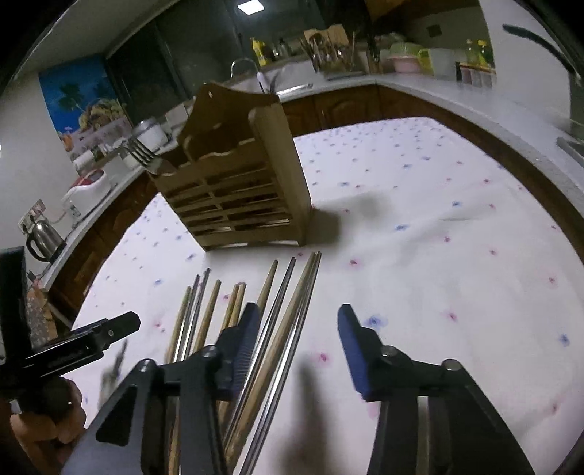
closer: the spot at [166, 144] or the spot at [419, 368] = the spot at [419, 368]
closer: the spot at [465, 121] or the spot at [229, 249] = the spot at [229, 249]
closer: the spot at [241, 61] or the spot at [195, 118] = the spot at [195, 118]
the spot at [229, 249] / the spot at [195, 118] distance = 165 mm
